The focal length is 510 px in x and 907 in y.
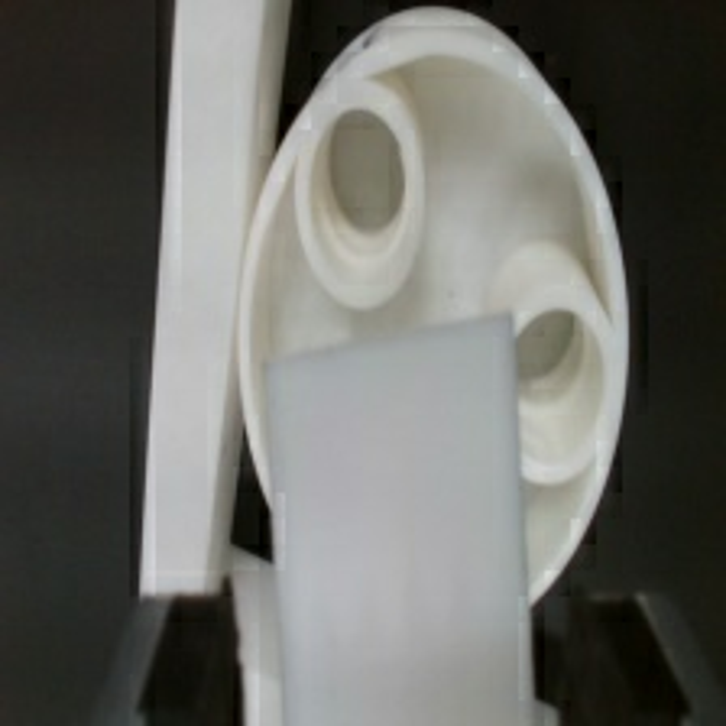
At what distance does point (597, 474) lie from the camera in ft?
0.534

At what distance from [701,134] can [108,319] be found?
0.620 ft

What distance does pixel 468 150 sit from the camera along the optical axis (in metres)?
0.153

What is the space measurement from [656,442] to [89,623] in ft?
0.703

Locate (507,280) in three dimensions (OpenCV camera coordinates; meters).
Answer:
(0.043, -0.013, 0.159)

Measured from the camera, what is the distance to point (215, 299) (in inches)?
6.04

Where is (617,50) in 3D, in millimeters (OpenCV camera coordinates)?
(72, -50, 148)

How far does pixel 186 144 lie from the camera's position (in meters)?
0.144

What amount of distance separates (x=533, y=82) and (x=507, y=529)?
80mm

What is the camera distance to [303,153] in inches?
5.57

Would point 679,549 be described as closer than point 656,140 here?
No

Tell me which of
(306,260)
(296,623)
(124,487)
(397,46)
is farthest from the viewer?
(124,487)

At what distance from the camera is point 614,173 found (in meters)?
0.155

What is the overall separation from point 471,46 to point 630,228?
2.44 inches

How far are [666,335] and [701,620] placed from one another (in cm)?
6.6

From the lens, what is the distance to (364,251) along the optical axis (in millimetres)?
161

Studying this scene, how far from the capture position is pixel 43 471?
0.625 ft

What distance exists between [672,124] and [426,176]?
72mm

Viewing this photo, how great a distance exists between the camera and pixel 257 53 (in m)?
0.137

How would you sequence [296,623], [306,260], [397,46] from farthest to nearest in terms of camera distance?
[306,260], [397,46], [296,623]

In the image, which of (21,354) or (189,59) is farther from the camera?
(21,354)

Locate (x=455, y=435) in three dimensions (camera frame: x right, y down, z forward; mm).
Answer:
(14, 7, 83)

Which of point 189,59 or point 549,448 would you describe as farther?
point 549,448
